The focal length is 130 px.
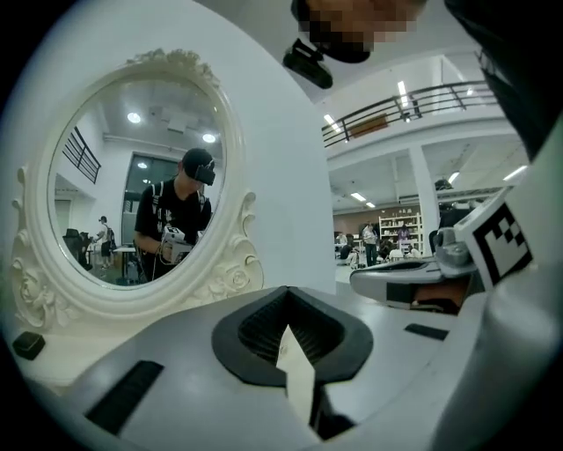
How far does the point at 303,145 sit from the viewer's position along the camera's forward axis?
0.602 metres

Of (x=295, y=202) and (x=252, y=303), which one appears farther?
(x=295, y=202)

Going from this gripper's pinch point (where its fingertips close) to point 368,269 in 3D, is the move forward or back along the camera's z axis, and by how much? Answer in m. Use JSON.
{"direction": "forward", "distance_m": 0.032}

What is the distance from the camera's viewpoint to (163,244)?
0.221m

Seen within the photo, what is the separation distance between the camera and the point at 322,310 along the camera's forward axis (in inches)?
2.68

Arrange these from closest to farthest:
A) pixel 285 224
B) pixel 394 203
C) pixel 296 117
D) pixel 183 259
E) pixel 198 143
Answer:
pixel 183 259, pixel 198 143, pixel 285 224, pixel 296 117, pixel 394 203

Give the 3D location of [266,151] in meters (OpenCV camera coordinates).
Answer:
(-0.054, -0.248, 0.416)

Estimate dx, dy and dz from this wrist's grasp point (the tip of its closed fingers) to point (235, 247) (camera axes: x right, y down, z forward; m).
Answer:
(-0.122, 0.003, 0.197)

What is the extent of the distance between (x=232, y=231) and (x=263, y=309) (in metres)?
0.256

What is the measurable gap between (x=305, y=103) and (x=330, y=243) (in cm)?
94.0

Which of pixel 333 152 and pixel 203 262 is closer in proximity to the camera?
pixel 203 262

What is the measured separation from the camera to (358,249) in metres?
4.404

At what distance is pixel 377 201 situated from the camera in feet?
14.569

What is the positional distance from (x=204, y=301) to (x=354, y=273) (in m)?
0.303

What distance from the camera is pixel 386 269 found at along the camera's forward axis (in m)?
0.141

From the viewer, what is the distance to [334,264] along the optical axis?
2.492 ft

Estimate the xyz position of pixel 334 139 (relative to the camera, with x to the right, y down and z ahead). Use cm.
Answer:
(122.9, -201.7, 271.3)

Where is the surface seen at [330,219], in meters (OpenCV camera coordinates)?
(0.281, -0.029, 0.758)

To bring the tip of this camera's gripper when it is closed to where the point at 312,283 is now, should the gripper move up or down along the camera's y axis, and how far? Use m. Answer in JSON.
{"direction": "down", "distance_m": 0.218}

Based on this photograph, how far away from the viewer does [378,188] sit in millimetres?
3709

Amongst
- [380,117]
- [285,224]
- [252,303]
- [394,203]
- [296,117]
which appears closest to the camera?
[252,303]

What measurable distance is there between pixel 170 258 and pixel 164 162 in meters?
0.216

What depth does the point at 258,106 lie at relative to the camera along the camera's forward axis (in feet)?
1.295

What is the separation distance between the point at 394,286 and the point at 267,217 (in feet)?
1.160

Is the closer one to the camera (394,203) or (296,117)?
(296,117)

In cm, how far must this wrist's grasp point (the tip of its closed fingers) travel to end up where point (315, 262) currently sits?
52.6

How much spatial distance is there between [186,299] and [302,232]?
0.440 meters
